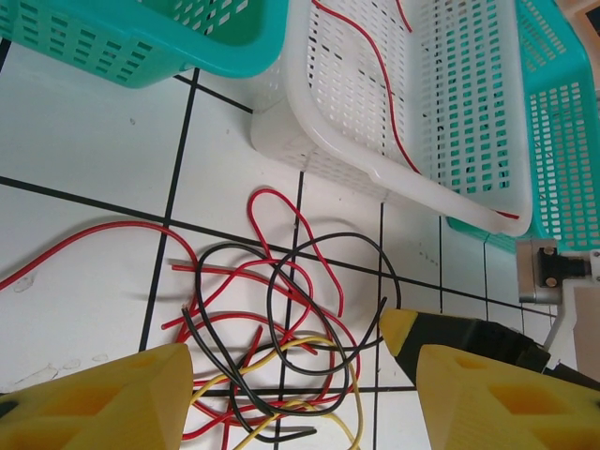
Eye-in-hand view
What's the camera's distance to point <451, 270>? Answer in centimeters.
41.9 centimetres
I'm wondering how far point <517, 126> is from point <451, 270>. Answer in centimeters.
16.6 centimetres
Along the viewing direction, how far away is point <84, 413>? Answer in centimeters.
6.7 centimetres
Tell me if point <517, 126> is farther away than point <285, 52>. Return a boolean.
true
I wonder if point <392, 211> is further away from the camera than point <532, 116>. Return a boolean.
false
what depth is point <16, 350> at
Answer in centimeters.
17.6 centimetres
